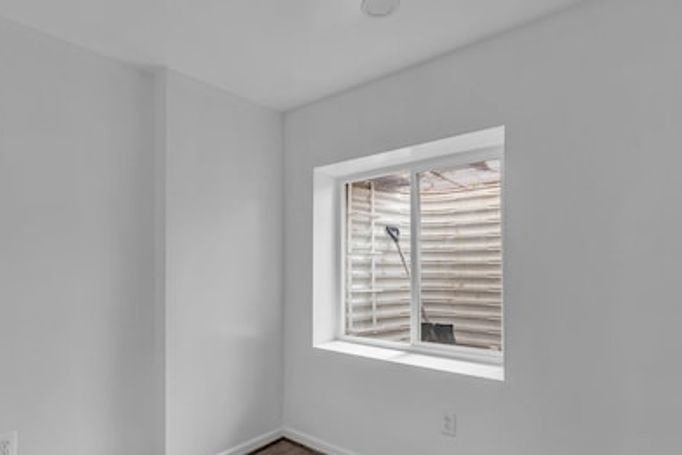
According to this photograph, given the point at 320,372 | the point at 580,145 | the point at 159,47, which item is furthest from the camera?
the point at 320,372

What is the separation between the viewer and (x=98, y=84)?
91.8 inches

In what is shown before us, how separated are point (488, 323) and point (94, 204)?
229cm

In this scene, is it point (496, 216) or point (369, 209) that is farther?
point (369, 209)

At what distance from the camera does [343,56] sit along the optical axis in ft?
7.91

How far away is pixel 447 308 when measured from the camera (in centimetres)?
265

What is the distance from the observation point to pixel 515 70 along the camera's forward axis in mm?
2136

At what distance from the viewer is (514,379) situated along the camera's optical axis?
201 cm

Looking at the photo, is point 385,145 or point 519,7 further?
point 385,145

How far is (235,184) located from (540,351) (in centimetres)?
204

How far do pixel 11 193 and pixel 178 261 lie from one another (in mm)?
852

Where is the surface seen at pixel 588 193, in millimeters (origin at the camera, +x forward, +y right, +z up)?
(1885, 1070, 136)

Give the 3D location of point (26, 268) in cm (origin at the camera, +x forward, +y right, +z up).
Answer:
(198, -151, -20)

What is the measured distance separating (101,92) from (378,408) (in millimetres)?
2388

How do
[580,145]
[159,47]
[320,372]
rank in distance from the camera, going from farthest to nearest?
[320,372] > [159,47] > [580,145]

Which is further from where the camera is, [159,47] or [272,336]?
[272,336]

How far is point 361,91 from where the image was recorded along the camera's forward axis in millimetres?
2787

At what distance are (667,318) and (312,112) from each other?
2.34 m

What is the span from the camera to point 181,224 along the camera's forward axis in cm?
251

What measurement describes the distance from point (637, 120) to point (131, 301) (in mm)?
2600

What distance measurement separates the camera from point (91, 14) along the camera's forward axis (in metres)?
2.00

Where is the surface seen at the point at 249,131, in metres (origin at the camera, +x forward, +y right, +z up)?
(2.98, -0.63, 0.65)

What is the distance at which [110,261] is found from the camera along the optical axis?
230cm
